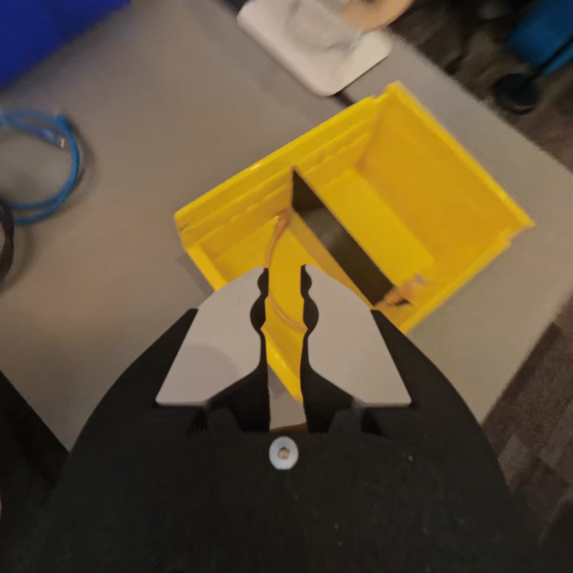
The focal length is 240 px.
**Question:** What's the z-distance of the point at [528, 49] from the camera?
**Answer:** Estimated at 128.9 cm.

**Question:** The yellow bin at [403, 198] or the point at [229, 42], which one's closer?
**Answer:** The yellow bin at [403, 198] is nearer.

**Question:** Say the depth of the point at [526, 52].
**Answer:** Maybe 130.3 cm.

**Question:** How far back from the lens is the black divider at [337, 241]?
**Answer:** The black divider at [337, 241] sits about 28.8 cm away.

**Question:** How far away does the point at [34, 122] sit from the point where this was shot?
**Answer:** It's roughly 34.6 cm from the lens.

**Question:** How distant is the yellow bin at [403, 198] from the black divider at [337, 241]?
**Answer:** Approximately 13.1 cm.

